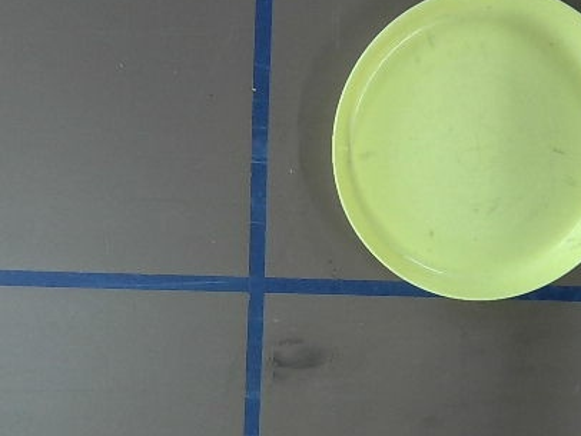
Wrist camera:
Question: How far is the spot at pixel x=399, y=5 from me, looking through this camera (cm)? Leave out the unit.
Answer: 39.9

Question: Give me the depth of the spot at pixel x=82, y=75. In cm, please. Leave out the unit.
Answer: 39.9

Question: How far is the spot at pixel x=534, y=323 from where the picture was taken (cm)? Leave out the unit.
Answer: 42.4

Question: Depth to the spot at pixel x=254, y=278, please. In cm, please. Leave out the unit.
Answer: 41.6

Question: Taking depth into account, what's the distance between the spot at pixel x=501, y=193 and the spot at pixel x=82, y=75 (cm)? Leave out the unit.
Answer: 26.4

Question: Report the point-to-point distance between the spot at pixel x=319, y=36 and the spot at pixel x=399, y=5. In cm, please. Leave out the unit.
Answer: 5.1

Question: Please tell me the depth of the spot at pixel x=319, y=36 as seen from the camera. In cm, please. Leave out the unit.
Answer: 40.0

